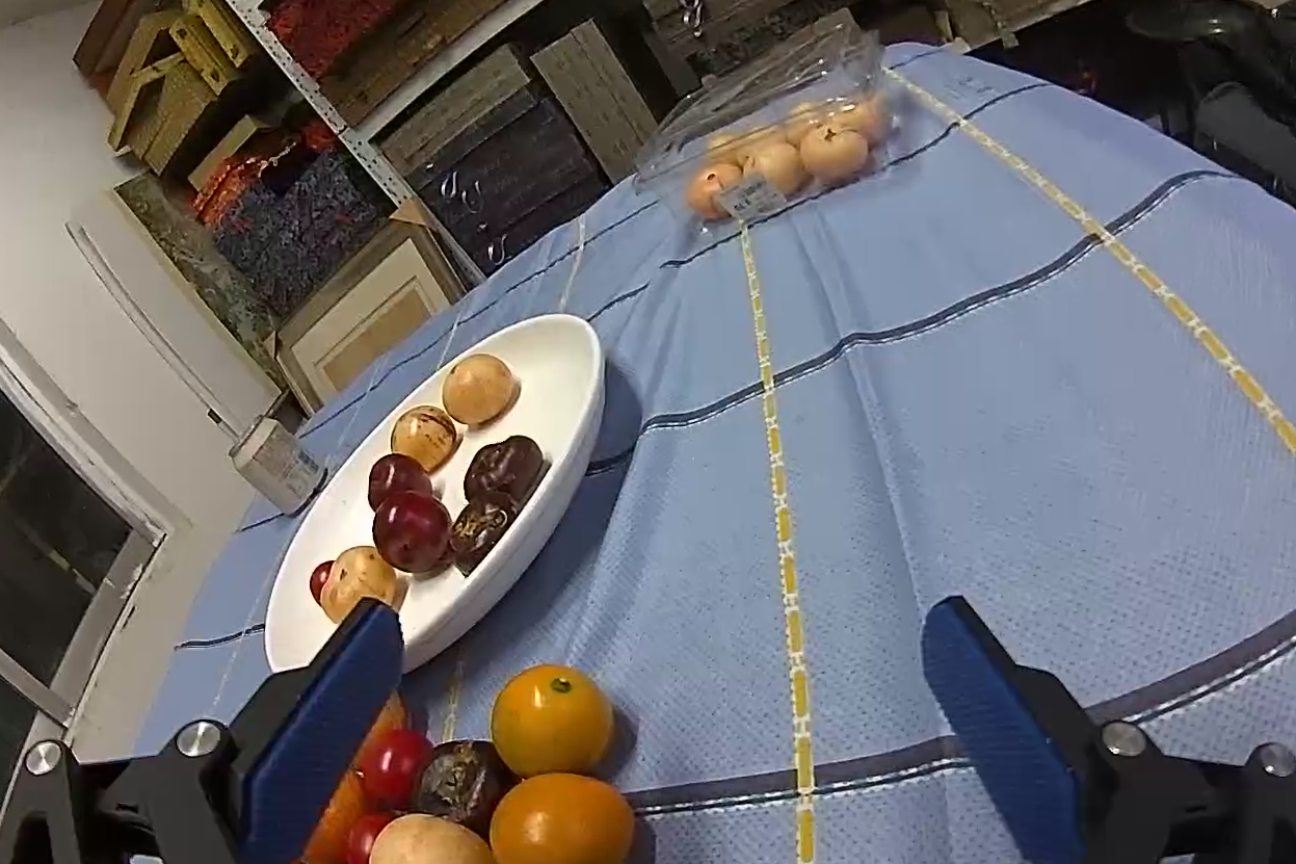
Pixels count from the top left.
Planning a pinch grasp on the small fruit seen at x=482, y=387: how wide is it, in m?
0.046 m.
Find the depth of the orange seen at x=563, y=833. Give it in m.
0.136 m.
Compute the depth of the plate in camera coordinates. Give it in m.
0.376 m.
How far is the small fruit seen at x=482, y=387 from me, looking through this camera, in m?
0.378 m.
